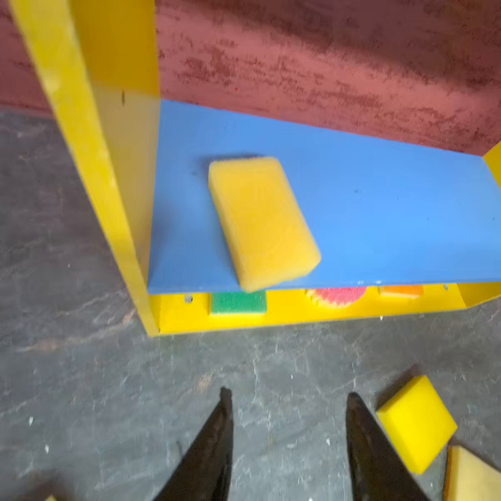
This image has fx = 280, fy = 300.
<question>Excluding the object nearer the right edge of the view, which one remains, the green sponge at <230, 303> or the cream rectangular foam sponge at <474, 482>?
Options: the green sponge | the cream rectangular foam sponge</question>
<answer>the green sponge</answer>
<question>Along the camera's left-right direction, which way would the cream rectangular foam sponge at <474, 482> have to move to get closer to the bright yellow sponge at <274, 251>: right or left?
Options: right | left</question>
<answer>left</answer>
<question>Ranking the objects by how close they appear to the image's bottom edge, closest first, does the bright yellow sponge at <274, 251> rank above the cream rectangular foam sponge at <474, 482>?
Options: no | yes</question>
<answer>no</answer>
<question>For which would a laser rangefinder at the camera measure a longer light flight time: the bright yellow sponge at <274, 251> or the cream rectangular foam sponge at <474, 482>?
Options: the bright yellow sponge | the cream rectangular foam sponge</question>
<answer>the cream rectangular foam sponge</answer>
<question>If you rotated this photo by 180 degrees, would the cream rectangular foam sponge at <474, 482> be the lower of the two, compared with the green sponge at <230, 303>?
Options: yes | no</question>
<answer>no</answer>
